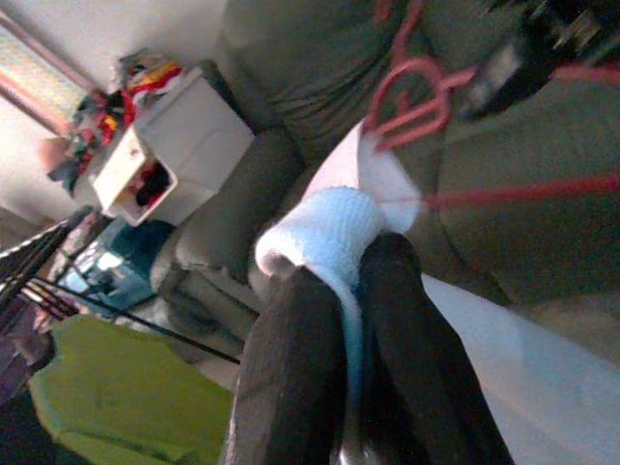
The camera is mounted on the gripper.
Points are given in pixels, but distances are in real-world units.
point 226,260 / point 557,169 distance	71.8 cm
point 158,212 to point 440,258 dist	86.5 cm
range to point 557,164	57.1 cm
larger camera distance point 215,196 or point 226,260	point 215,196
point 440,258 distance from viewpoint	71.4 cm
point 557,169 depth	56.9 cm
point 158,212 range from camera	119.9 cm
